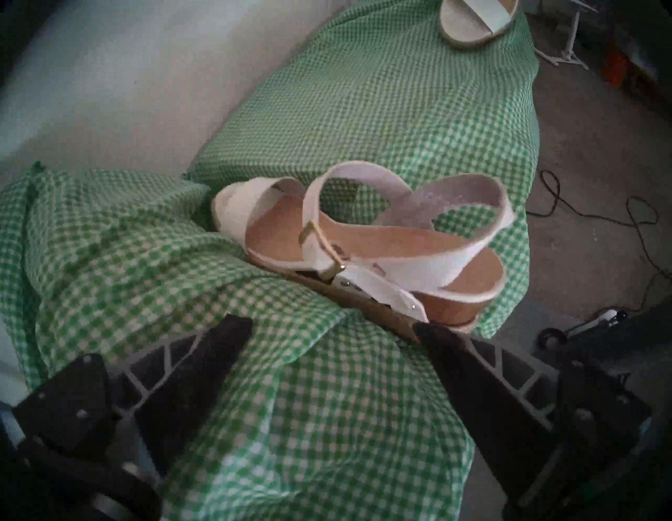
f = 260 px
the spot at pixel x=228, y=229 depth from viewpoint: 195 millimeters
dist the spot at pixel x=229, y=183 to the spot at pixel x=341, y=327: 218 millimeters
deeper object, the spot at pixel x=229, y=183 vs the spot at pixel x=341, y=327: The spot at pixel x=229, y=183
